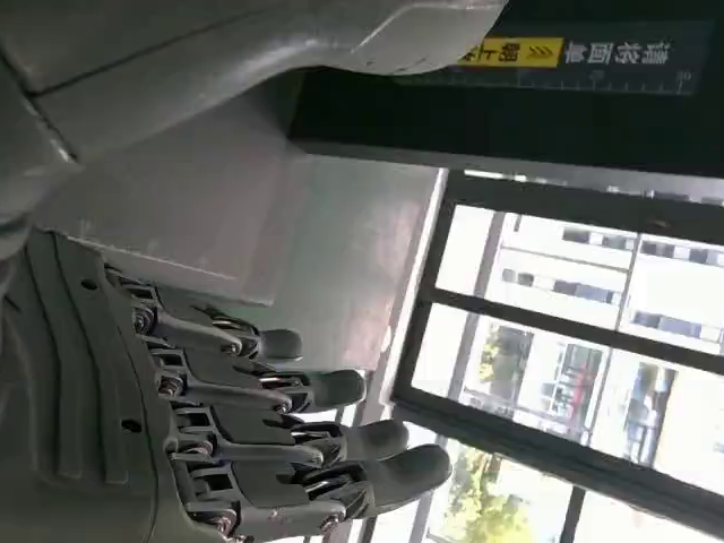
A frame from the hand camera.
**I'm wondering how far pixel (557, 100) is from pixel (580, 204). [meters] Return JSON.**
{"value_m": 2.32}

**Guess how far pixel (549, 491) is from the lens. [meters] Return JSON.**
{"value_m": 2.18}

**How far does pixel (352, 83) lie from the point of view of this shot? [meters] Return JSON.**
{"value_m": 0.41}

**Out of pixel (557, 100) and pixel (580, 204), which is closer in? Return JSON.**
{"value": "pixel (557, 100)"}

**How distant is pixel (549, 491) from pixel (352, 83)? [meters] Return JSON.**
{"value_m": 2.26}

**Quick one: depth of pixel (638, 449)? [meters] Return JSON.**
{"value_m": 2.12}

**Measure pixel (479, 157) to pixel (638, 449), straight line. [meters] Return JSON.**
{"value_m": 2.25}

